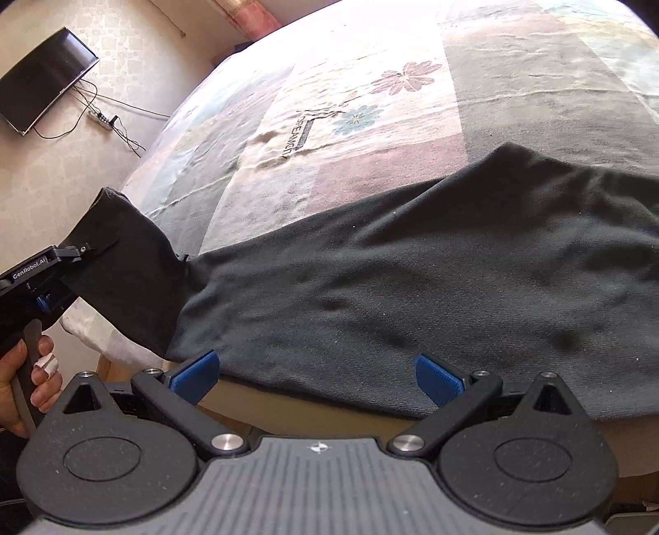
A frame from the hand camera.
I'm trying to figure out if the spot at pixel 476,76 or the spot at pixel 575,303 is closer to the camera. Which?
the spot at pixel 575,303
checking depth order, the spot at pixel 376,168 or the spot at pixel 72,338 nearer the camera?
the spot at pixel 376,168
What is the depth value of the spot at pixel 356,125?
around 0.354 meters
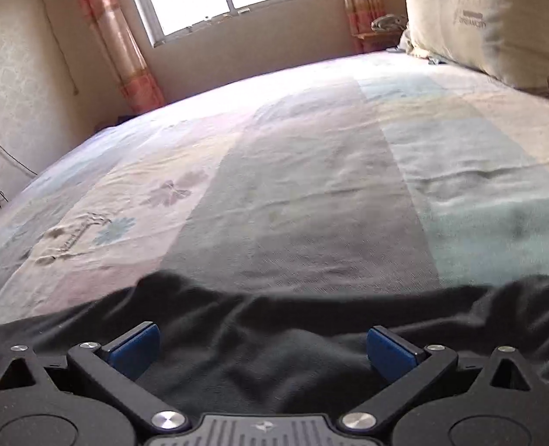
I'm trying to figure out if the spot at pixel 438,140 or the spot at pixel 284,355 is closer to the camera. Which?
the spot at pixel 284,355
checking depth order, the spot at pixel 494,192 or the spot at pixel 474,243 nearer the camera?
the spot at pixel 474,243
What is the depth value of the spot at pixel 446,439?
around 0.044 meters
